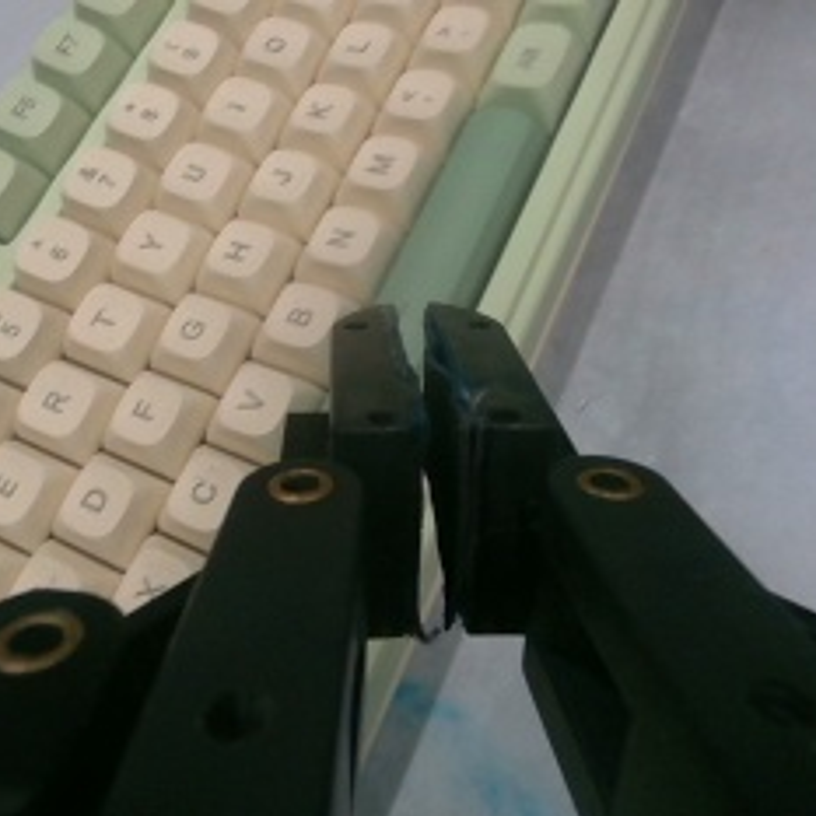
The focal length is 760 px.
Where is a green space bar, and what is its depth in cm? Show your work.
Pixel: (499, 152)
Opposite edges: (420, 211), (498, 251)
Size in pixels = √((498 - 420)² + (251 - 211)²) = 88 px
Actual size ≈ 1.7 cm
Depth = focal length · actual size / size in pixels = 760 · 1.7 / 88 = 14.7 cm
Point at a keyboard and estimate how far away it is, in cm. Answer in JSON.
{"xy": [243, 166], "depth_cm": 16.4}
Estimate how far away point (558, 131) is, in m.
0.161
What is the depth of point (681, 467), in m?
0.150
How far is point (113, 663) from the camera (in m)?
0.060
